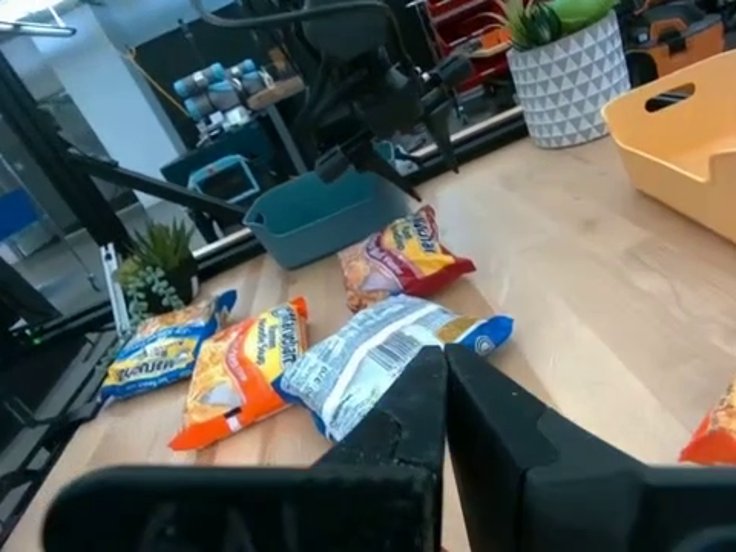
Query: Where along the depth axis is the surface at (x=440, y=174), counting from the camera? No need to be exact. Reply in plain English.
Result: Roughly 72 cm.
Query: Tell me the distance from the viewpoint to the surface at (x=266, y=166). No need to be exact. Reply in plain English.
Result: Around 267 cm.
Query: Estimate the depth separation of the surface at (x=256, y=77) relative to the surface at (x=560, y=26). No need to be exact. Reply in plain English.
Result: About 220 cm.
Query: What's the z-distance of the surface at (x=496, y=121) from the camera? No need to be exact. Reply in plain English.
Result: Close to 75 cm.
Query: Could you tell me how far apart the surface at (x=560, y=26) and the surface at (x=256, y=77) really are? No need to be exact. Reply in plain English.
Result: Around 248 cm, point to point.
